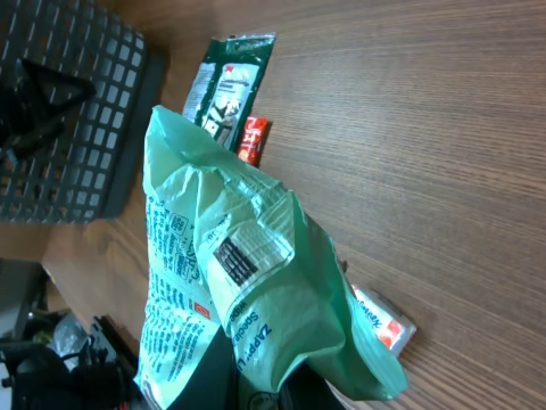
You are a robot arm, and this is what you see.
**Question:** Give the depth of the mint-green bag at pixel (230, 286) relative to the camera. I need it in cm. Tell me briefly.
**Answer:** The camera is 8.1 centimeters from the mint-green bag at pixel (230, 286).

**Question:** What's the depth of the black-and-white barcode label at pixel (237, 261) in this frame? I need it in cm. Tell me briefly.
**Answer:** The black-and-white barcode label at pixel (237, 261) sits about 8.3 centimeters away.

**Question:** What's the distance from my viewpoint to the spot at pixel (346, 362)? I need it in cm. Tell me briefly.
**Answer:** Approximately 8.2 centimeters.

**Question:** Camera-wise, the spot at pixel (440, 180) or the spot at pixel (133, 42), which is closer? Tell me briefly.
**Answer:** The spot at pixel (440, 180) is the nearer one.

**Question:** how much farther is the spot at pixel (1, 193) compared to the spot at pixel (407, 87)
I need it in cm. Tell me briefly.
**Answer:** by 18.1 centimeters

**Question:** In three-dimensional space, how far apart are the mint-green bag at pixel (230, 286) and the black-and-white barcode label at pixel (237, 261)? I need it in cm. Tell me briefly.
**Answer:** Roughly 0.6 centimeters in a straight line.

